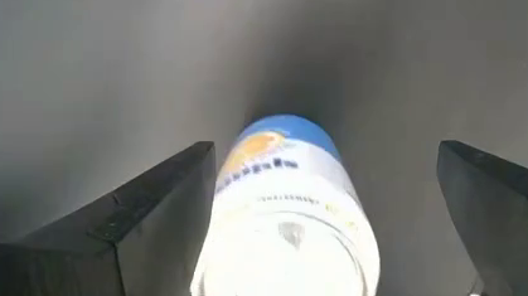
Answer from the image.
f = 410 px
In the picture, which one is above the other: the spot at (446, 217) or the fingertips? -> In the picture, the fingertips are above the spot at (446, 217).
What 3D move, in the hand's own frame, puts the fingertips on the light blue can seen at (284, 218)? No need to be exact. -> Using the gripper's own axes, the move from the fingertips to the light blue can seen at (284, 218) is 0.01 m left, 0.02 m down and 0.01 m forward.
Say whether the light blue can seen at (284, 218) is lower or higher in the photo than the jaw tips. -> In the photo, the light blue can seen at (284, 218) appears lower than the jaw tips.
